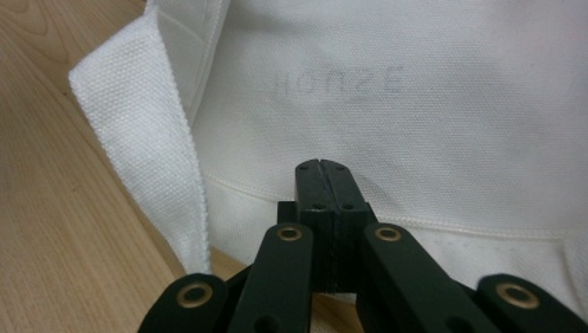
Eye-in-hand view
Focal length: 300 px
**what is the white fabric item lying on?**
it's lying on a wooden surface.

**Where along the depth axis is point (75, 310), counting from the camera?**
100 millimetres.

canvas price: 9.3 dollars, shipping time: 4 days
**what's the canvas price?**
9.3 dollars

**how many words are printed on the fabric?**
there's just one word printed on it.

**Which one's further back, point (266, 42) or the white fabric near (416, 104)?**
Point (266, 42).

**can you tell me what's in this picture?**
a black gripper is over a white canvas item with a strap and faint lettering, lying on a light wood-grain surface.

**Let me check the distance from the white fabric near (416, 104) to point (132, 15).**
191 millimetres.

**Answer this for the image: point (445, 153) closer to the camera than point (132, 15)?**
Yes.

